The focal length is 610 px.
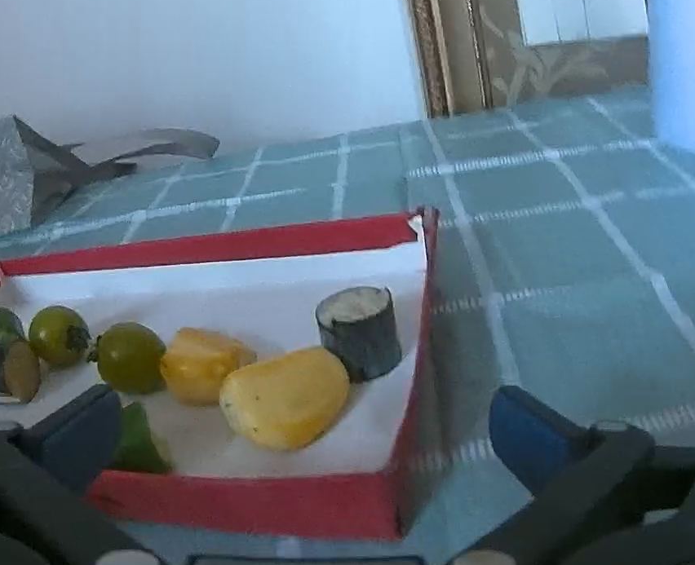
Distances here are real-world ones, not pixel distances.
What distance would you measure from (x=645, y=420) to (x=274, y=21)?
0.691 metres

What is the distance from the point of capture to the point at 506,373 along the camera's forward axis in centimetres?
25.5

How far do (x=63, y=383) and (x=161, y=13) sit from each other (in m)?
0.608

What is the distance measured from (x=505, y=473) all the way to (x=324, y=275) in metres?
0.175

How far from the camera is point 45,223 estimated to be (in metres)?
0.554

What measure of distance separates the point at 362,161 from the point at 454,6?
25.1 cm

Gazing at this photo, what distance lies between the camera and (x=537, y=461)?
11.0 cm

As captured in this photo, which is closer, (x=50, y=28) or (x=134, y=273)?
(x=134, y=273)

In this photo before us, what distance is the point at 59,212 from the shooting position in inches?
22.68

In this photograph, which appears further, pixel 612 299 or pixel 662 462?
pixel 612 299

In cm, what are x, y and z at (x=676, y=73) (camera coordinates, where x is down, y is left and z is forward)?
(-16.6, -27.4, 42.8)

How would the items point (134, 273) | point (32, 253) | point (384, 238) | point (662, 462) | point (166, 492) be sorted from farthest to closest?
point (32, 253) → point (134, 273) → point (384, 238) → point (166, 492) → point (662, 462)

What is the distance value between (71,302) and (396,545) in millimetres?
296

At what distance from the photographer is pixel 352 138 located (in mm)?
627

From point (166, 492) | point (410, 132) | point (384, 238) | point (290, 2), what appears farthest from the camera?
point (290, 2)

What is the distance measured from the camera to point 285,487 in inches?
6.94

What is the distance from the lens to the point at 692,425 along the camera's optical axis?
0.663 ft

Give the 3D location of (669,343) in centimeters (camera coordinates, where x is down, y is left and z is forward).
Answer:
(2.9, -14.5, 24.7)

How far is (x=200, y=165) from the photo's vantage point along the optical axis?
63.6 centimetres

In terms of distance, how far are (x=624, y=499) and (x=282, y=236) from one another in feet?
0.957

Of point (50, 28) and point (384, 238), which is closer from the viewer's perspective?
point (384, 238)

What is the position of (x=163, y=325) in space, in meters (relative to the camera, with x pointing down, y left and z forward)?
(0.025, 0.104, 0.335)

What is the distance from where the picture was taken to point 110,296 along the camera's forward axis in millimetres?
380
